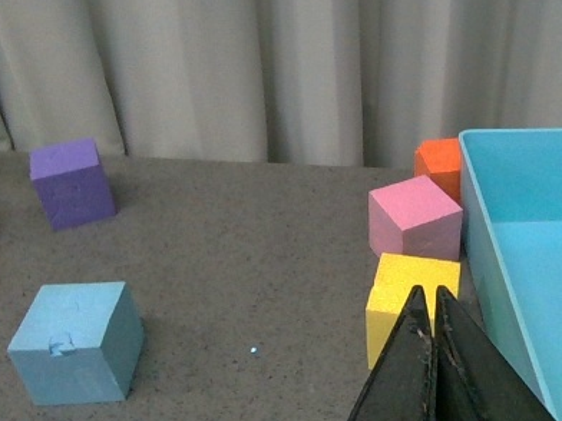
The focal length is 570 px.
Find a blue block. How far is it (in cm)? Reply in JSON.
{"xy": [75, 345], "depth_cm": 35.6}
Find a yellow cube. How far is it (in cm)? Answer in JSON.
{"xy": [400, 272], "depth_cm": 40.4}
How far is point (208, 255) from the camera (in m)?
0.520
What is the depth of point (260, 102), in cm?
64.0
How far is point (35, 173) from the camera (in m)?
0.519
